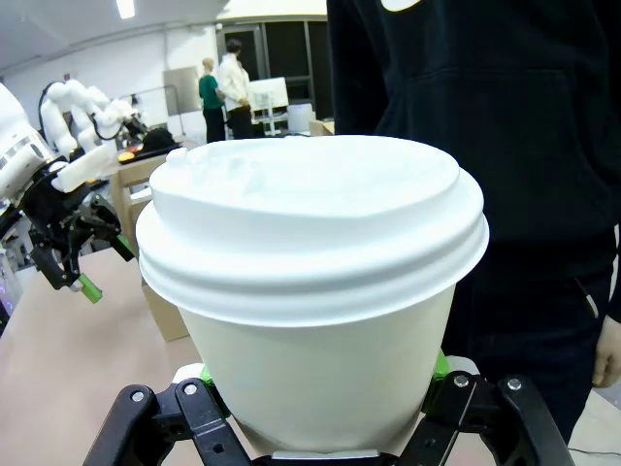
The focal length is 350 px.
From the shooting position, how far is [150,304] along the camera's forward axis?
410mm

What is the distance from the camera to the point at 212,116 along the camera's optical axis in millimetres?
4208

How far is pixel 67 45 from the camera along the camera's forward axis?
13.069 feet

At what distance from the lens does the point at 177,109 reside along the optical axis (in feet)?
17.704

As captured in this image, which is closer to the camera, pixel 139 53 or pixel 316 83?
pixel 139 53

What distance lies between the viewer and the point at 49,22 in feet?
9.383

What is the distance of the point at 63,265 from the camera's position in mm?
361

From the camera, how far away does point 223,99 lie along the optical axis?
384.5cm

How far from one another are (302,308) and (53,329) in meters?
0.614

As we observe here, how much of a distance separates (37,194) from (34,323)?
12.28 inches

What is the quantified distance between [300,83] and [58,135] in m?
5.376

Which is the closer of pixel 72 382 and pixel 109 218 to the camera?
pixel 72 382

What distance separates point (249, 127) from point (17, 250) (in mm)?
2983

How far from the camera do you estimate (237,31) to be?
17.863 feet

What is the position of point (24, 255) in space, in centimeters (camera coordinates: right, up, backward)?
(-189.2, -10.3, -178.5)

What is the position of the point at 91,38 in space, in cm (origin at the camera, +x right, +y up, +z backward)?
(-349.1, 321.3, -418.1)

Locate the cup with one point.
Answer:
(310,273)
